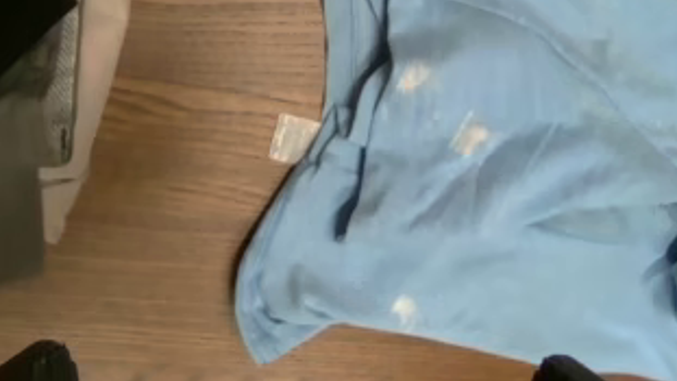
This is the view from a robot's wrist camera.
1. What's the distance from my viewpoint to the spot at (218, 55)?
Roughly 14.6 in.
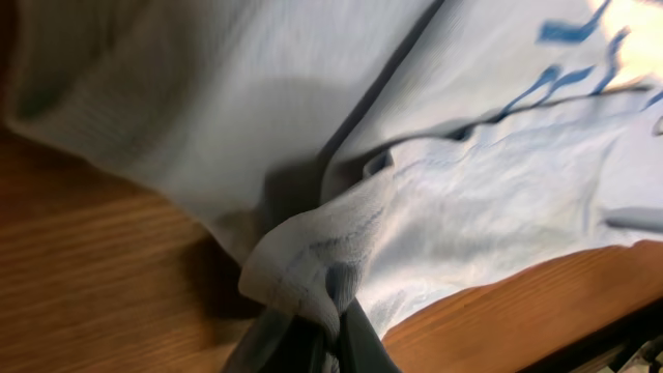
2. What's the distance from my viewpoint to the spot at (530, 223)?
Roughly 6.7 in.
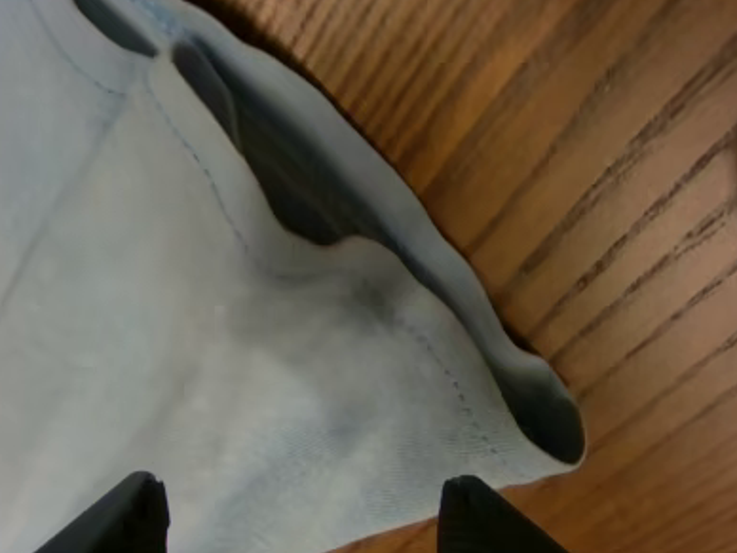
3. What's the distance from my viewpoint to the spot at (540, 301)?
Roughly 5.2 in.
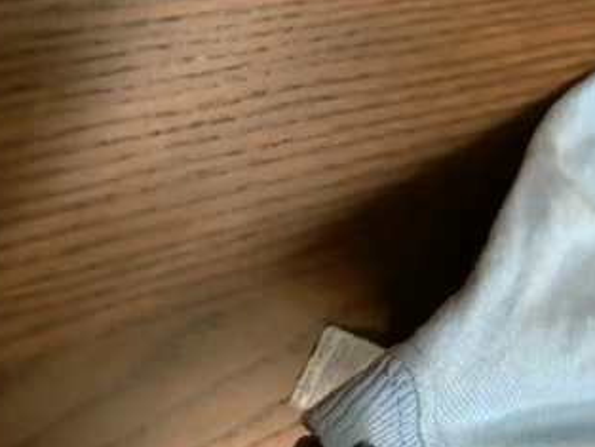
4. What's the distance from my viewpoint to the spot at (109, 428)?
Roughly 6.5 in.
